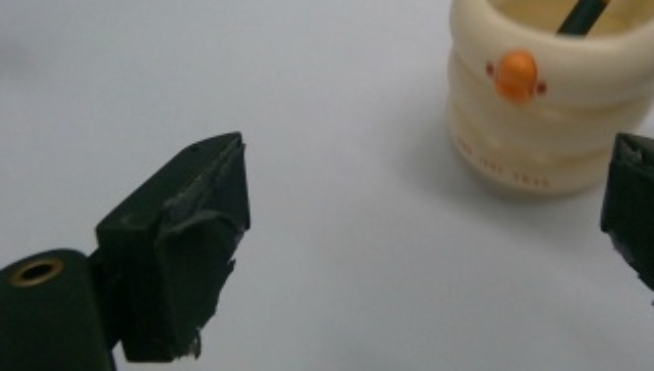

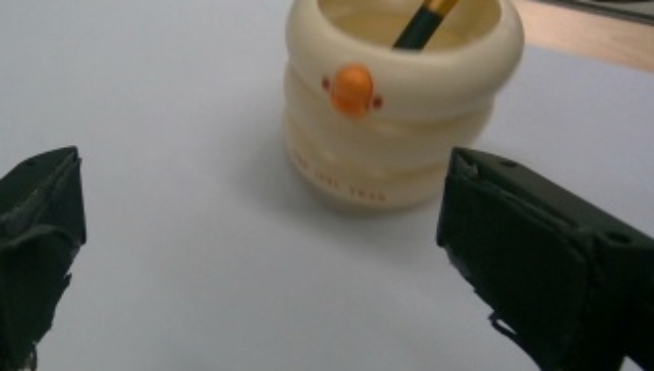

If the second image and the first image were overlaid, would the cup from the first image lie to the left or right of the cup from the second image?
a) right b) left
a)
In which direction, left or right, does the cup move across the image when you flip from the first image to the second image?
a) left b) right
a)
